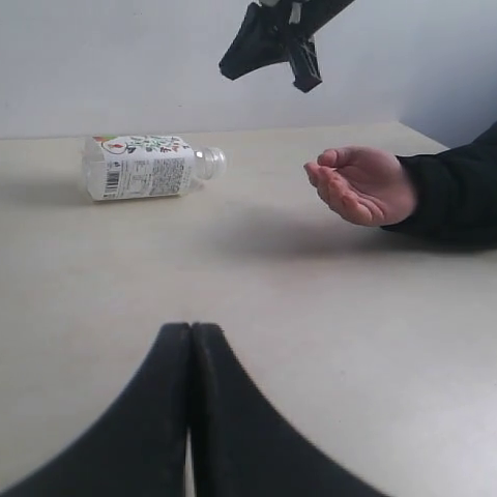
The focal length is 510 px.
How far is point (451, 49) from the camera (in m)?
0.98
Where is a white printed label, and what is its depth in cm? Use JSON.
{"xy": [146, 166], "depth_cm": 55.7}
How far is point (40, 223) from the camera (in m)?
0.51
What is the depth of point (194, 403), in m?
0.10
